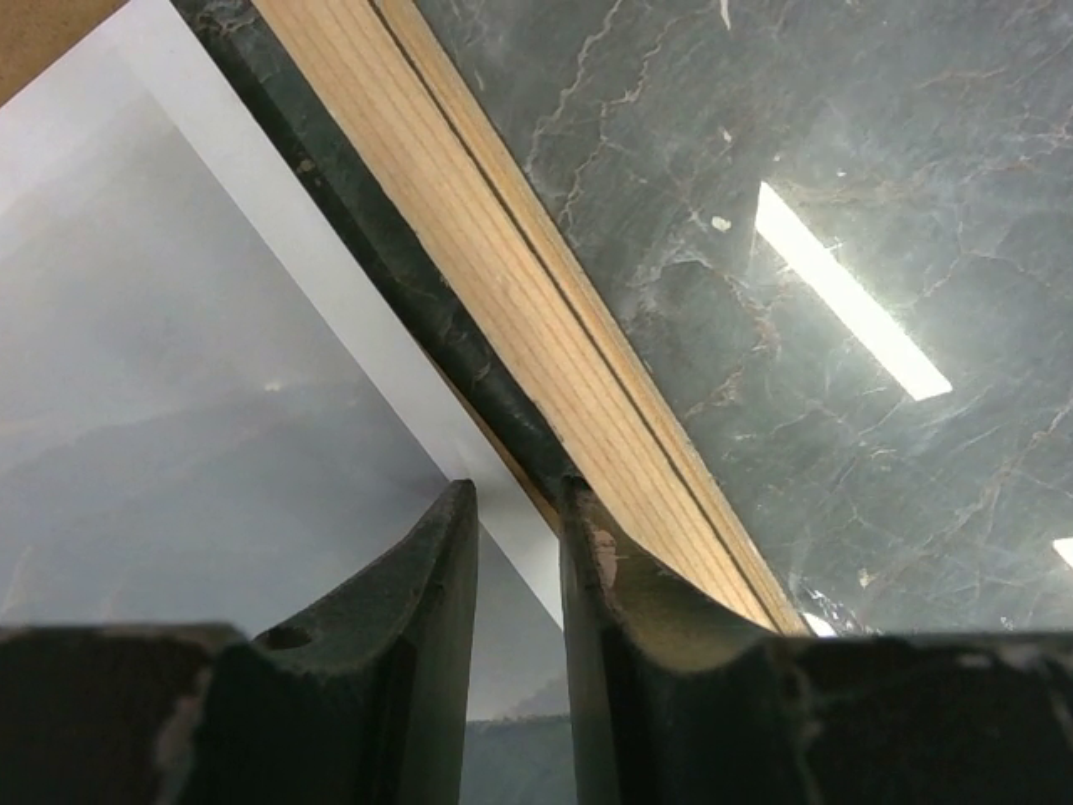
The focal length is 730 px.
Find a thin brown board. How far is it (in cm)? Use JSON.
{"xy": [364, 49], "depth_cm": 12.4}
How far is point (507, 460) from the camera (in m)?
0.151
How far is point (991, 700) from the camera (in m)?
0.032
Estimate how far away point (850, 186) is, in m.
0.134
